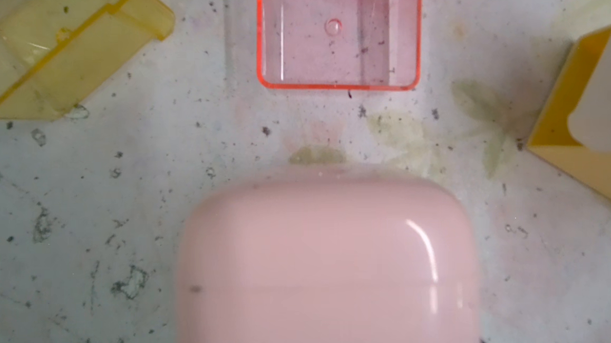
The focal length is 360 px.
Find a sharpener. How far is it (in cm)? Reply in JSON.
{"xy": [328, 298], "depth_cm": 5.6}
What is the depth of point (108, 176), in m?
0.133
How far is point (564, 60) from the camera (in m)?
0.143
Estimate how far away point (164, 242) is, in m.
0.132
